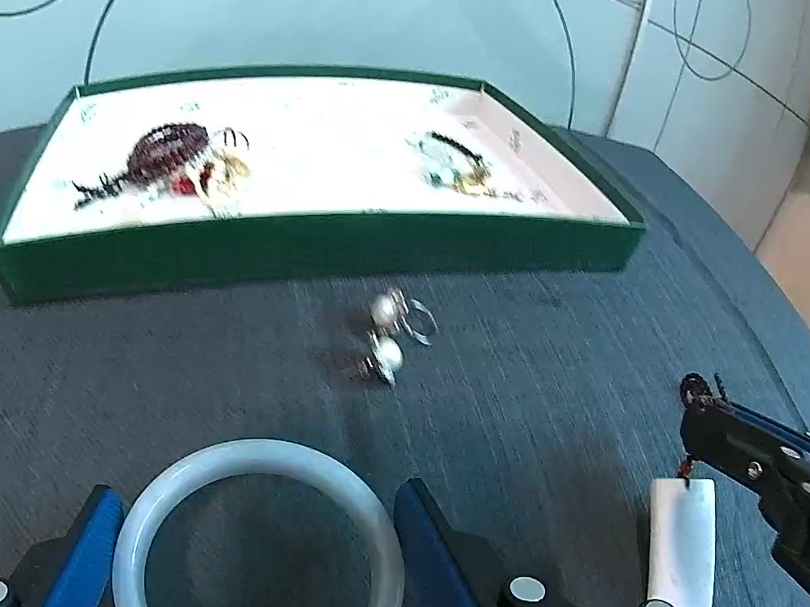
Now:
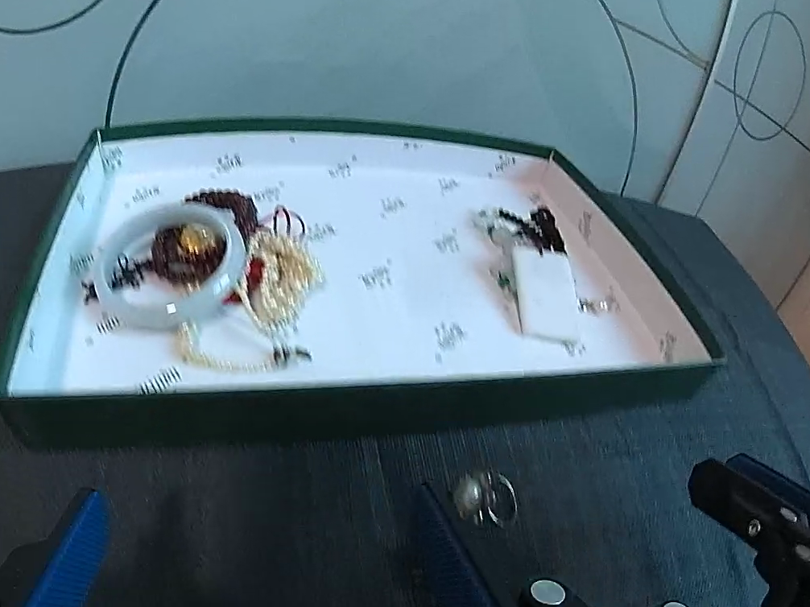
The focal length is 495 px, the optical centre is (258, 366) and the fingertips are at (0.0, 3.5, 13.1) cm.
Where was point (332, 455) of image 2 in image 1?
[267, 294]
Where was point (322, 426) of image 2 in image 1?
[257, 265]
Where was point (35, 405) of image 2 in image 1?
[22, 250]
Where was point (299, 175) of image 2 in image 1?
[247, 113]
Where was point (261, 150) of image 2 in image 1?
[216, 96]
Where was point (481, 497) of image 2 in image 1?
[394, 309]
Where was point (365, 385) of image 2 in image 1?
[294, 215]
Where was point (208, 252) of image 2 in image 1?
[170, 156]
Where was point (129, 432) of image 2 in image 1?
[100, 277]
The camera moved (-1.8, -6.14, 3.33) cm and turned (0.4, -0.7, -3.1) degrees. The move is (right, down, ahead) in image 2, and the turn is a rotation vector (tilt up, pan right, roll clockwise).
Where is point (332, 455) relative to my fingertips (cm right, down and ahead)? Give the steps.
Same point in image 1: (267, 294)
Lens distortion: small
With the camera's turn undone = (267, 294) rotated by (-0.4, 0.7, 3.1) degrees = (277, 298)
Disparity in y = 298 - 455 = -157 px
Pixels from centre = 298 - 366 = -68 px
Depth = (focal length * move down - pixels from centre * move ahead) / disparity = (495 * (-6.14) - (-68) * 3.33) / (-157) = (-3039.3 - (-226.44)) / (-157) = -2812.86 / (-157) = 17.9 cm
Right of the camera = (x - centre x) * depth / focal length = (332 - 258) * 17.9 / 495 = 2.7 cm
Down from the camera = (y - centre y) * depth / focal length = (455 - 366) * 17.9 / 495 = 3.2 cm
Offset = (right, down, depth) - fingertips = (2.7, 3.2, 17.9) - (0.0, 3.5, 13.1) = (2.7, -0.3, 4.8) cm
Between the fingers? no
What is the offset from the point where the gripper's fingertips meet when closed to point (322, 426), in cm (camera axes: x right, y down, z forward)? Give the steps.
Same point in image 1: (257, 265)
Lens distortion: small
With the camera's turn undone = (257, 265) rotated by (-0.4, 0.7, 3.1) degrees = (268, 269)
Disparity in y = 269 - 426 = -157 px
Pixels from centre = 269 - 366 = -97 px
Depth = (focal length * move down - pixels from centre * move ahead) / disparity = (495 * (-6.14) - (-97) * 3.33) / (-157) = (-3039.3 - (-323.01)) / (-157) = -2716.29 / (-157) = 17.3 cm
Right of the camera = (x - centre x) * depth / focal length = (322 - 258) * 17.3 / 495 = 2.2 cm
Down from the camera = (y - centre y) * depth / focal length = (426 - 366) * 17.3 / 495 = 2.1 cm
Offset = (right, down, depth) - fingertips = (2.2, 2.1, 17.3) - (0.0, 3.5, 13.1) = (2.2, -1.4, 4.2) cm
Between the fingers? no
